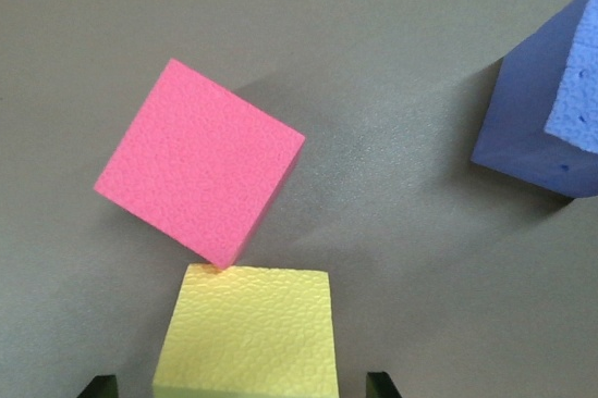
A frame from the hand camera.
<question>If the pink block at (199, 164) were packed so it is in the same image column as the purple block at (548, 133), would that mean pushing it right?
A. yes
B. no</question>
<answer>A</answer>
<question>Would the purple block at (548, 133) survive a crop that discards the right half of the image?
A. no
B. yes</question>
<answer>A</answer>
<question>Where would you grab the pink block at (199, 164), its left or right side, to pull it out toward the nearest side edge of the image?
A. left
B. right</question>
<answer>A</answer>
